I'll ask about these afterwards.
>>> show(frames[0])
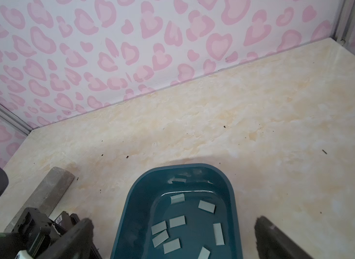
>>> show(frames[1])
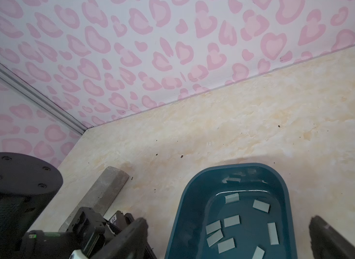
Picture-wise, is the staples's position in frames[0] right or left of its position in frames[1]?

Left

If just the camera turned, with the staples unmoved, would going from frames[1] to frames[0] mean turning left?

No

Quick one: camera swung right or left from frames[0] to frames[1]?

Left

